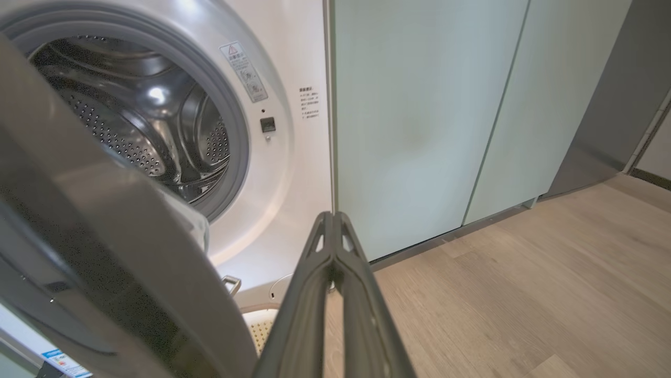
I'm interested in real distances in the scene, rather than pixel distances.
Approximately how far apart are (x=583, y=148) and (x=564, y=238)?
329 millimetres

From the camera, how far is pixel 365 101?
43.6 cm

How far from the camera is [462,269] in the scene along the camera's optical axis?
0.76m

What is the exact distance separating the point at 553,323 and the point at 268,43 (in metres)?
0.86

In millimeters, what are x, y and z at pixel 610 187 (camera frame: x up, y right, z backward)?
(-15, 1242, -1108)

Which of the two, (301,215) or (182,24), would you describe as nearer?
(182,24)

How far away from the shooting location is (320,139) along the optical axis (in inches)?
17.15

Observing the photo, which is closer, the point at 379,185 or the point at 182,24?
the point at 182,24

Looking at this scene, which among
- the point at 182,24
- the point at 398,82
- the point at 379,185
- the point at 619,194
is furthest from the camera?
the point at 619,194

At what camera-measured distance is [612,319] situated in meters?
0.60

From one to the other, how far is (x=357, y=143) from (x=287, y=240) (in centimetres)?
23.9

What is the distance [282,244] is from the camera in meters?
0.52

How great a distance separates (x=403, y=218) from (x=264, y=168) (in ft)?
1.23

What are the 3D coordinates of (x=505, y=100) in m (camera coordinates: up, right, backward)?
(0.191, 0.388, -0.582)

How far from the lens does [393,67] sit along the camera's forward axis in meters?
0.43

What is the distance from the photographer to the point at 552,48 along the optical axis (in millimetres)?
561

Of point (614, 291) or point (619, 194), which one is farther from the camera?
point (619, 194)

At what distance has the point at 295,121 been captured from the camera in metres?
0.40

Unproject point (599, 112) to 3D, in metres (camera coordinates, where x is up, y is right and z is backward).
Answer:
(0.235, 0.865, -0.804)

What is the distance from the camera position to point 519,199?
87.1cm

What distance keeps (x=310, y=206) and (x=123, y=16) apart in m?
0.38

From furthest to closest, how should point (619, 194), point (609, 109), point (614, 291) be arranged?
point (619, 194) > point (609, 109) > point (614, 291)

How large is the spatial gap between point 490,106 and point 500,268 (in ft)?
1.59
